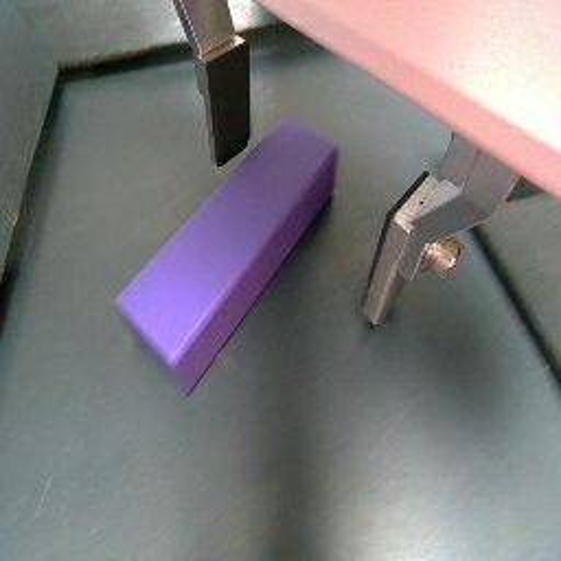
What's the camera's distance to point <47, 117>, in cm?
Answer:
20.9 centimetres.
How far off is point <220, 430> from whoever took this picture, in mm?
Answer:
118 millimetres.
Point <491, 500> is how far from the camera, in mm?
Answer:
105 millimetres.
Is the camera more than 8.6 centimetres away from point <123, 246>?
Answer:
Yes.
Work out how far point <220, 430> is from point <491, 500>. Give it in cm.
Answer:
8.8 centimetres.
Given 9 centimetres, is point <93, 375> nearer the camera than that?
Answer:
No.
